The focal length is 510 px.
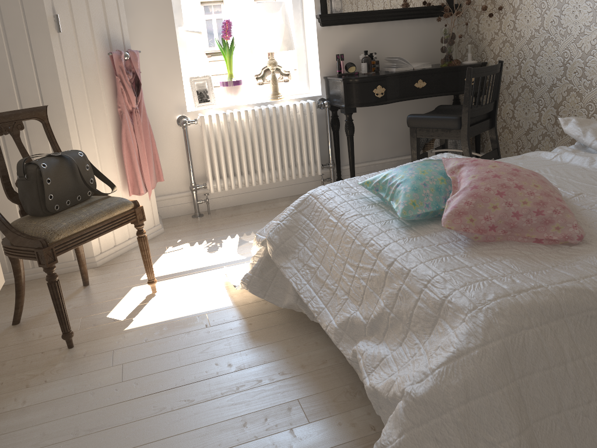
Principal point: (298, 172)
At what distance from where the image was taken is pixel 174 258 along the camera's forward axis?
2784mm

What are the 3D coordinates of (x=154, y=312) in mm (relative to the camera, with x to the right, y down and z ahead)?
(-620, 605, 2220)

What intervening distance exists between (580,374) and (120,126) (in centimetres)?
253

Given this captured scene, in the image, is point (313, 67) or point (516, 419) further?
point (313, 67)

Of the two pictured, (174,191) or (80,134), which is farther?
(174,191)

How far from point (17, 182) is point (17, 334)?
0.64 meters

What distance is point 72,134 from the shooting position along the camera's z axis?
2621 mm

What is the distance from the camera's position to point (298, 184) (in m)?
3.73

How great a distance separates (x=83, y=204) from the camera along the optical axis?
219 cm

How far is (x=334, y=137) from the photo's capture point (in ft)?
12.1

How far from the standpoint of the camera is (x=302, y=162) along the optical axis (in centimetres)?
363

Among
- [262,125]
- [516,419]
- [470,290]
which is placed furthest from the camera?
[262,125]

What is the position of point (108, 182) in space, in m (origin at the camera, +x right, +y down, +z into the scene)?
(-0.87, 0.05, 2.35)

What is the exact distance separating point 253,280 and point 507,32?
2.46m

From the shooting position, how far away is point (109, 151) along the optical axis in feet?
9.30

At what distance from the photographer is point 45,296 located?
8.10 feet

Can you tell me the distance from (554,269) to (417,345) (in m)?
0.36

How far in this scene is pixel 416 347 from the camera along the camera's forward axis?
46.7 inches

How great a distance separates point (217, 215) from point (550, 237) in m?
2.43

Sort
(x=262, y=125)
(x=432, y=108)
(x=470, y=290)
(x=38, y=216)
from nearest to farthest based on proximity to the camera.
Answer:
1. (x=470, y=290)
2. (x=38, y=216)
3. (x=262, y=125)
4. (x=432, y=108)

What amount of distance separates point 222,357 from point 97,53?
5.79ft

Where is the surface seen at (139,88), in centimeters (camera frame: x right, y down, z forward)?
(-92, -48, 296)

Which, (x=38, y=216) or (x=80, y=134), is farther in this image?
(x=80, y=134)
